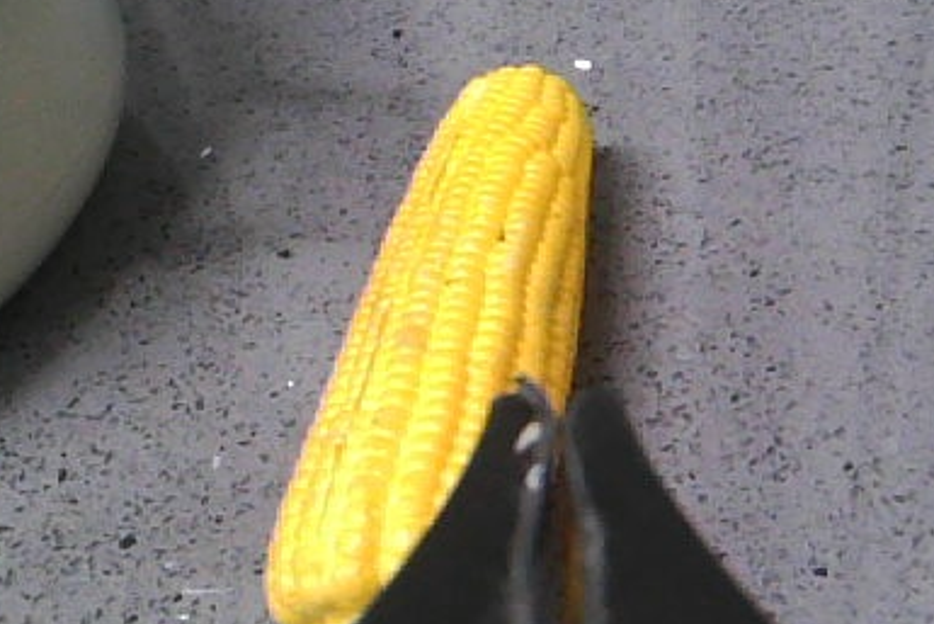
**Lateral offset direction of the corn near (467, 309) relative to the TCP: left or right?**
left

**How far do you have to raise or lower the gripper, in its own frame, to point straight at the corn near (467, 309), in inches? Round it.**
2 inches down

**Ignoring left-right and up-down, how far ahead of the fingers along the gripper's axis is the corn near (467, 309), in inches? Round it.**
5 inches

